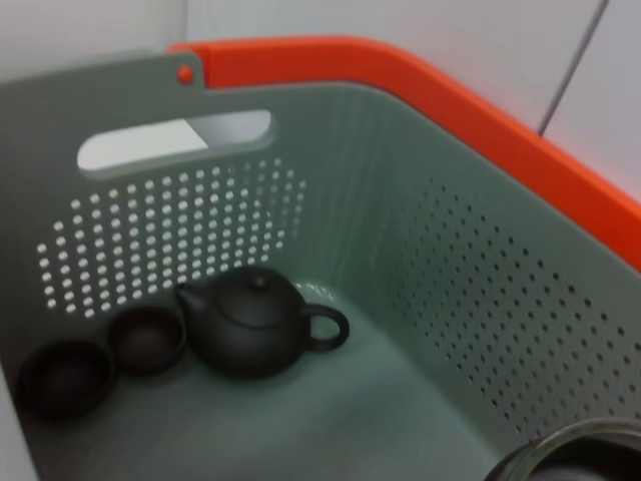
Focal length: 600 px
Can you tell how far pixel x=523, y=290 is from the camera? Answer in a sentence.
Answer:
It's roughly 13.0 in from the lens.
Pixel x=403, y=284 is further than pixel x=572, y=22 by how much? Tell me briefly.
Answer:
Approximately 5.0 in.
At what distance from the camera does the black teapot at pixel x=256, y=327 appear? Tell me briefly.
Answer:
Somewhere near 14.4 in.
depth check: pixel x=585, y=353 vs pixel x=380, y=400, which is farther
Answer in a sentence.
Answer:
I'd go with pixel x=380, y=400.
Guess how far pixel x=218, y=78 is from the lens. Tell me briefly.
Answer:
Roughly 12.7 in.
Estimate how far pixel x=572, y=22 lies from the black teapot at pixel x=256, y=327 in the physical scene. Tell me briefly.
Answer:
About 9.1 in apart.
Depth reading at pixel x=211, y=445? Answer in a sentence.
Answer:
Pixel x=211, y=445 sits about 13.9 in away.
